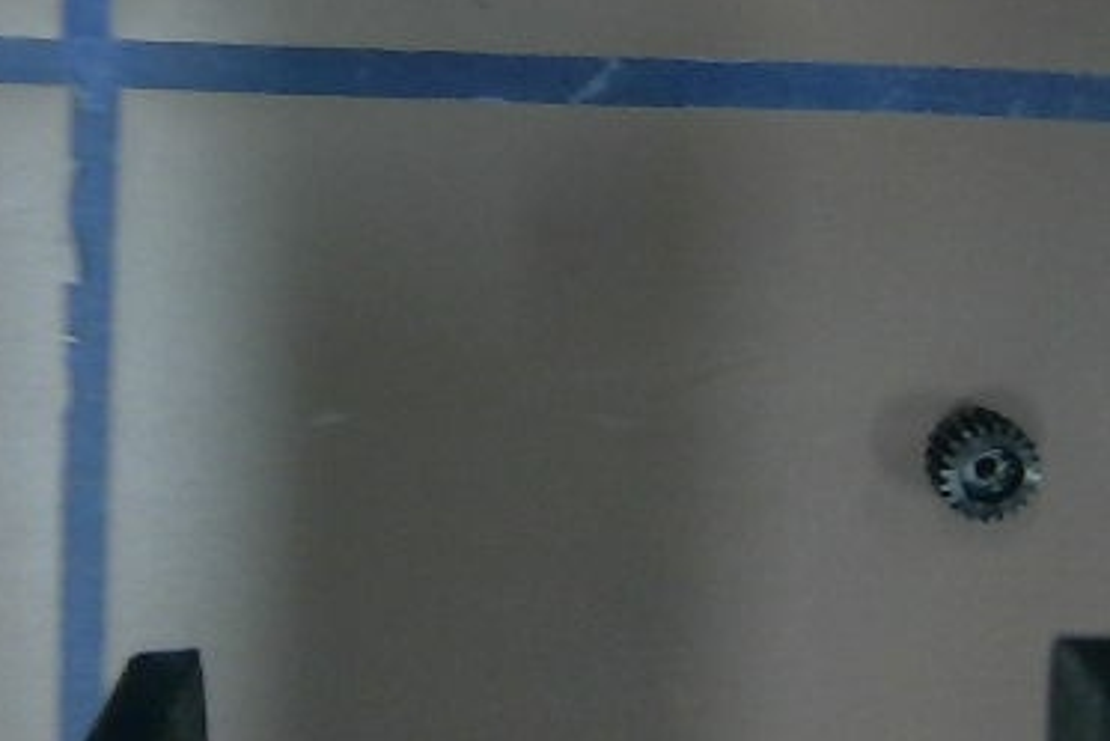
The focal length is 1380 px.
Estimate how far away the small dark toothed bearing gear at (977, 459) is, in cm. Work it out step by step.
Actual span ≈ 2.5 cm
Edges: (940, 422), (1022, 504)
Span in pixels = sqrt((1022 - 940)^2 + (504 - 422)^2) = 116 px
Distance from the camera = focal length * actual span / span in pixels = 1380 * 2.5 / 116 = 29.7 cm
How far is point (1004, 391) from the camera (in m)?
0.30
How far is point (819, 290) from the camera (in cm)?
29.2
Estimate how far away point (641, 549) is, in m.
0.30
